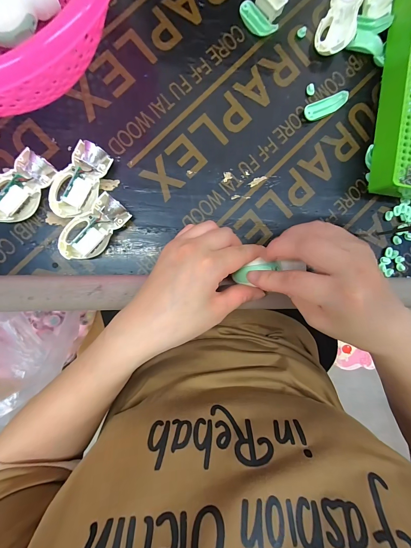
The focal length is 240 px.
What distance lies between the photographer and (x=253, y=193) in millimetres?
248

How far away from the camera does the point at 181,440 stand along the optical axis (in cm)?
18.3

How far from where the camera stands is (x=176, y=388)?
0.237 m

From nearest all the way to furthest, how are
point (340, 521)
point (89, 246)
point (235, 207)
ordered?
point (340, 521) → point (89, 246) → point (235, 207)

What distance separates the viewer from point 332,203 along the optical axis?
259 millimetres

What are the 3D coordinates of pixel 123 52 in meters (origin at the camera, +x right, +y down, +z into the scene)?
(-0.077, -0.206, 0.226)

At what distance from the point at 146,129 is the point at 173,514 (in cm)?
29.9

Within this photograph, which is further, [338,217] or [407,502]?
[338,217]

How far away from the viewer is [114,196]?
231mm

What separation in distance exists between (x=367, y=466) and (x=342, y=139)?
29.3 centimetres

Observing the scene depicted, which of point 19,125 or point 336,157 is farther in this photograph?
point 336,157

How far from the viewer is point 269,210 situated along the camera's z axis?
0.250m

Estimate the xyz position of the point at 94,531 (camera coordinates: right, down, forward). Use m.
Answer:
(-0.063, 0.146, 0.138)

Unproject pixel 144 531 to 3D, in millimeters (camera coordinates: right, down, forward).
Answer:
(-35, 149, 140)

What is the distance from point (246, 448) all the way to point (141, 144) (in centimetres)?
27.6

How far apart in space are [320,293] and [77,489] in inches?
8.51

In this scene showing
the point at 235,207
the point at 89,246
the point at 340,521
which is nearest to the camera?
the point at 340,521

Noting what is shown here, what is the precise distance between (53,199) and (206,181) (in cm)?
13.9

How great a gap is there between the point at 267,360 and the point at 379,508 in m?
0.131

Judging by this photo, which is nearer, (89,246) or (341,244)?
(341,244)

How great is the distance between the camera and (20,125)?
0.713 ft

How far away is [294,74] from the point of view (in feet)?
0.801

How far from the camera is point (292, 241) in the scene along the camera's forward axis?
18.0 centimetres
